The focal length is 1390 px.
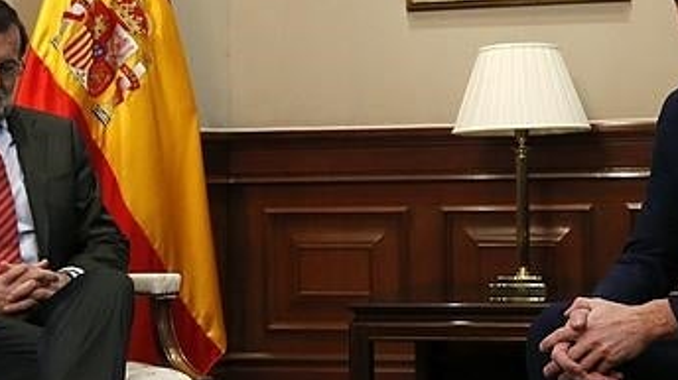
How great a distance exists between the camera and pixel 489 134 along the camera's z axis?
394cm

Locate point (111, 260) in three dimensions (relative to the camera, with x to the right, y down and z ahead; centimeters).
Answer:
(-47, 15, 288)

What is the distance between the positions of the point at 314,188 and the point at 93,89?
770 millimetres

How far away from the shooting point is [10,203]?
2850 mm

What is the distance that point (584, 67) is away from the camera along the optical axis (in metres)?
3.94

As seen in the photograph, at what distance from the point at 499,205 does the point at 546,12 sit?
571mm

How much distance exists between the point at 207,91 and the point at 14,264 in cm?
160

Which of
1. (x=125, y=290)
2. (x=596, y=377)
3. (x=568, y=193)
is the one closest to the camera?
(x=596, y=377)

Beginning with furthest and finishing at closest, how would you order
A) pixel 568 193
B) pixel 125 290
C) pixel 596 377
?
pixel 568 193
pixel 125 290
pixel 596 377

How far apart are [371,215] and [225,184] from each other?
464 mm

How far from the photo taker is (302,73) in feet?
13.8

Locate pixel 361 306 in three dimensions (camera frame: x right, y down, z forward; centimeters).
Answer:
(5, 28, 329)

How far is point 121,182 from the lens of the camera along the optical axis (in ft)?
12.2

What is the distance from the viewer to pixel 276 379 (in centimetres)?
420

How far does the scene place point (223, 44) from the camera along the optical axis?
427cm

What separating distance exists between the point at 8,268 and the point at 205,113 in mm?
1633

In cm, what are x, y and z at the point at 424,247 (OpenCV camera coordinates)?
(25, 17, 405)

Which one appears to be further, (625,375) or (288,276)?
(288,276)

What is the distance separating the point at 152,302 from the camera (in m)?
2.85

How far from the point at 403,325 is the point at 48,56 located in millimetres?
1184

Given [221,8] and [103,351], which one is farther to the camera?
[221,8]

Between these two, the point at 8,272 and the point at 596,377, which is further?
the point at 8,272

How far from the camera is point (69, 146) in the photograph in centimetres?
297
